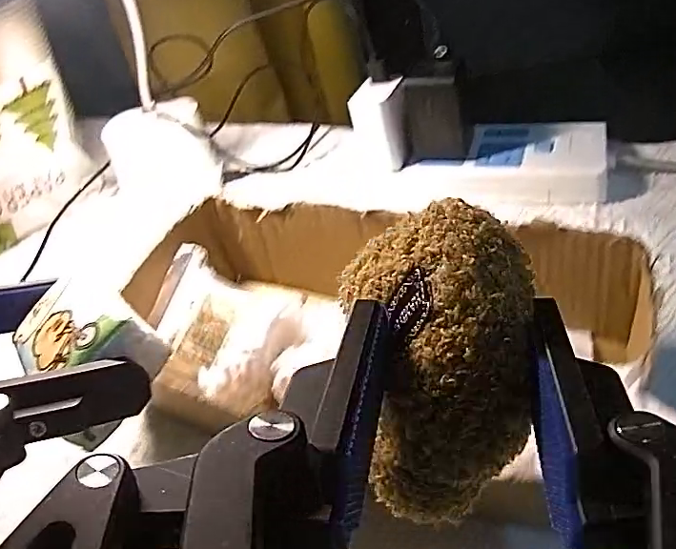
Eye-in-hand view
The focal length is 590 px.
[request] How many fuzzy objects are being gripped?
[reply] Just one
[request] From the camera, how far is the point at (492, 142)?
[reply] ~16.2 inches
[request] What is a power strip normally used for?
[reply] It is used to plug several electrical devices into one outlet.
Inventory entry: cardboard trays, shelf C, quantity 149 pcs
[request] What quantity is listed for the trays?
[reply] The listed quantity is 149 pcs.
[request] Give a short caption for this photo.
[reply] Gripper holding a fuzzy item
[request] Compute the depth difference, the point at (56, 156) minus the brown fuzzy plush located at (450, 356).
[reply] ~14.6 inches
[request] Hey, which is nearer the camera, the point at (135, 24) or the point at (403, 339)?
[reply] The point at (403, 339)
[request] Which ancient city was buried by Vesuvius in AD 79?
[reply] Pompeii
